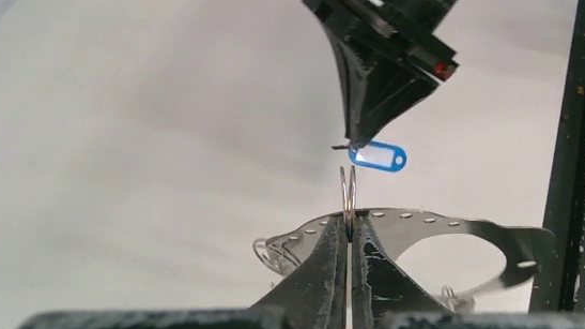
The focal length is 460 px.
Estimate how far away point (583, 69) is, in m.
0.522
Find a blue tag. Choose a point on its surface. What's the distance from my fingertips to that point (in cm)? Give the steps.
Where the fingertips would meet: at (350, 227), depth ≈ 14.9 cm
Blue tag: at (382, 156), depth ≈ 37.6 cm
Forward = object depth − fingertip depth = 37.6 − 14.9 = 22.7 cm
Right of the fingertips ≈ 2.4 cm
Down from the fingertips ≈ -3.0 cm
Distance = √(forward² + right² + down²) = √(22.7² + 2.4² + (-3.0)²) = 23.0 cm
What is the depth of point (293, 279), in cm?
9.4
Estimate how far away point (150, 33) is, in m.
0.569
